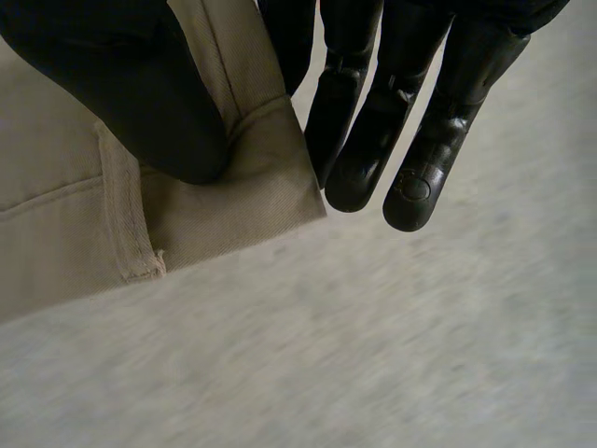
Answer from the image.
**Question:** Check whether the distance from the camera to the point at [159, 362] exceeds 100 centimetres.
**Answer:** Nope.

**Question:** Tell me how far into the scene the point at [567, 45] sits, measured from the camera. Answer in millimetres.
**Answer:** Roughly 865 millimetres.

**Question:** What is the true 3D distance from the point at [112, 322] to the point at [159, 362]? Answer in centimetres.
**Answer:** Roughly 8.6 centimetres.

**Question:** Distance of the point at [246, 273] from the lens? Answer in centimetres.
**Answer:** Roughly 57.0 centimetres.

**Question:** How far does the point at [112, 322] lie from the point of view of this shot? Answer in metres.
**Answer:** Roughly 0.503 metres.

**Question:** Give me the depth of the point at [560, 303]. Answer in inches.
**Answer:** Roughly 31.0 inches.

